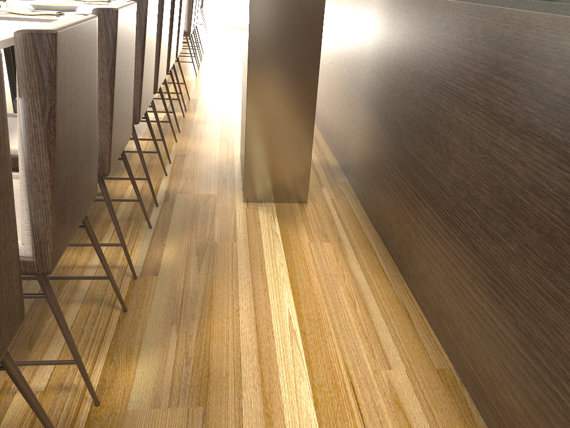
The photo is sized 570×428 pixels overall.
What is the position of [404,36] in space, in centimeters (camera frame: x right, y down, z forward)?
(46, -60, 189)

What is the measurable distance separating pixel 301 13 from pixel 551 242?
4.69 ft

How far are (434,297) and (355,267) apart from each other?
0.39m

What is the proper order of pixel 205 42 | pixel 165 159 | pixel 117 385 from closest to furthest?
pixel 117 385
pixel 165 159
pixel 205 42

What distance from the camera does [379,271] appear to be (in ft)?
6.24

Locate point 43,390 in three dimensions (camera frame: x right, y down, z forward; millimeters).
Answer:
(-627, 512, 1279)

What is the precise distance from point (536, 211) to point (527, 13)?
0.45 m

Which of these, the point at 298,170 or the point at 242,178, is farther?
the point at 242,178

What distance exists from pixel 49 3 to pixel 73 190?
2.20 meters

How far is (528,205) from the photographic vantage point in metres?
1.10

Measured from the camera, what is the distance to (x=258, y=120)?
223cm

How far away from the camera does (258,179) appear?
2.35 m

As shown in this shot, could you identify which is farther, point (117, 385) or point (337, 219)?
point (337, 219)

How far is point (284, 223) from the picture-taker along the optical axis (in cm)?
222

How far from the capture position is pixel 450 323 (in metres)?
1.48

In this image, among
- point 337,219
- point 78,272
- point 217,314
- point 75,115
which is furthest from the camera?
point 337,219

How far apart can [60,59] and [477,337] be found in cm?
120

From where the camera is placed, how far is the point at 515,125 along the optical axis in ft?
3.81

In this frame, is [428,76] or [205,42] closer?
[428,76]

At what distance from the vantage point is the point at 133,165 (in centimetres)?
274

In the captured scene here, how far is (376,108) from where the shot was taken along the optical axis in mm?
2242

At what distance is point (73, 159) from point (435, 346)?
3.84 feet

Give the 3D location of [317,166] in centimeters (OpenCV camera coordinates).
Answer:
(19, -16, 292)
